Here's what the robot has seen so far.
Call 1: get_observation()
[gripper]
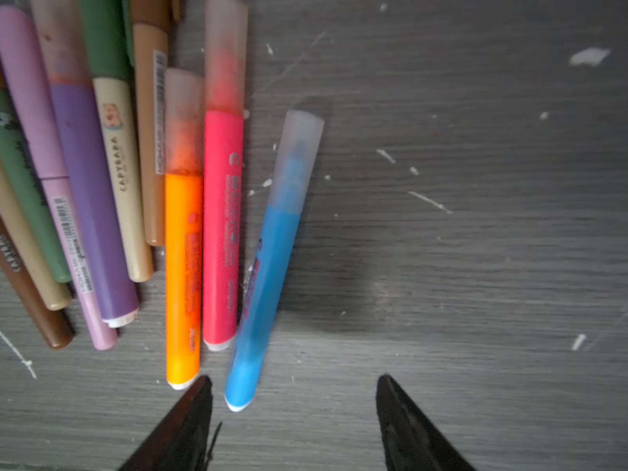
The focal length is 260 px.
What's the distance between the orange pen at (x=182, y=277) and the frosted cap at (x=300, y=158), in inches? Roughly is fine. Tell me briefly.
Estimated: 3 in.

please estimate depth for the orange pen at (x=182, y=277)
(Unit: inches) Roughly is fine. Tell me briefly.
The depth is 4 in.

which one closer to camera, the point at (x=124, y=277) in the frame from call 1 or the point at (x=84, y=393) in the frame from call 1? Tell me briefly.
the point at (x=124, y=277) in the frame from call 1

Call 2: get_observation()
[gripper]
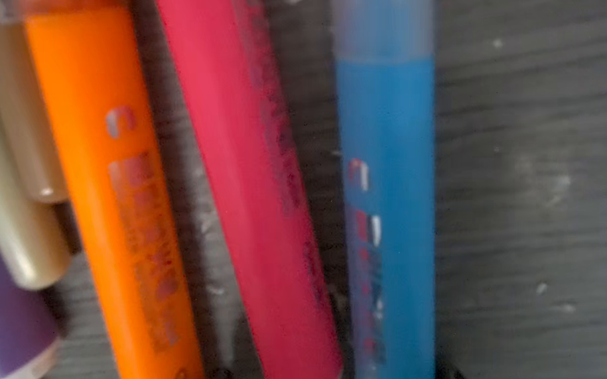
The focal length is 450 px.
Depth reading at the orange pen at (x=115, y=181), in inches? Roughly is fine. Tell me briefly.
3 in.

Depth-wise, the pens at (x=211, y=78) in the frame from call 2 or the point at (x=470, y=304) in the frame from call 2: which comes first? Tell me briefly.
The pens at (x=211, y=78) in the frame from call 2 is closest.

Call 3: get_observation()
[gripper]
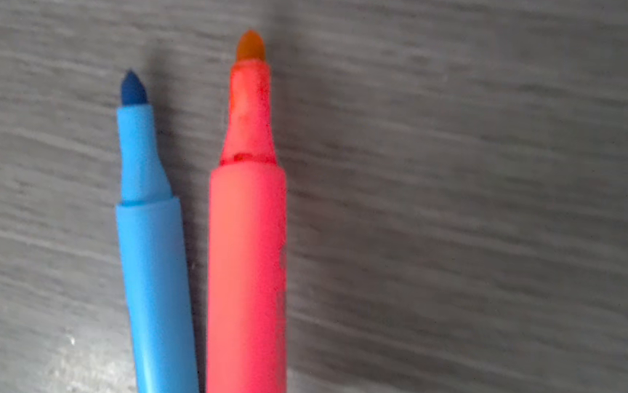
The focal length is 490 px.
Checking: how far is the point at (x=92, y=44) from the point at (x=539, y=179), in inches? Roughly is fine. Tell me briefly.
I'd say 4 in.

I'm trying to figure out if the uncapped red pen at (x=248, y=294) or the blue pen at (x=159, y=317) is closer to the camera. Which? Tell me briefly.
The uncapped red pen is in front.

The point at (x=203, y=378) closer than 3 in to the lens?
no

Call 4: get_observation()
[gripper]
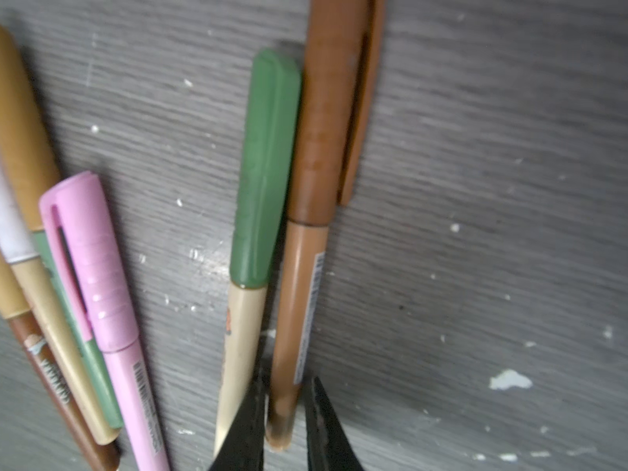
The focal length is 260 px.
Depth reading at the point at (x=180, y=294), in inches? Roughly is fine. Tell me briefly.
Its depth is about 4 in.

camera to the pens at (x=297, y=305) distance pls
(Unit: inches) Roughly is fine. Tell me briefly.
Roughly 3 in.

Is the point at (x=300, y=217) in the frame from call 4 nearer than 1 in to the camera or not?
no

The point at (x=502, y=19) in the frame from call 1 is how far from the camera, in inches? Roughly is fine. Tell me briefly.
It's roughly 4 in from the lens.

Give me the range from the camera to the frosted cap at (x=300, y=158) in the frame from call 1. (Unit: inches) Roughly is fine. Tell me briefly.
Somewhere near 4 in.

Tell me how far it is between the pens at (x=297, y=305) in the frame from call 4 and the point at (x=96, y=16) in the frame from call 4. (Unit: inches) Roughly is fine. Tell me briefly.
It's about 4 in.

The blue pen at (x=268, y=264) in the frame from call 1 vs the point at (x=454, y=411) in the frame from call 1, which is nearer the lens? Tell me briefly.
That's the blue pen at (x=268, y=264) in the frame from call 1.

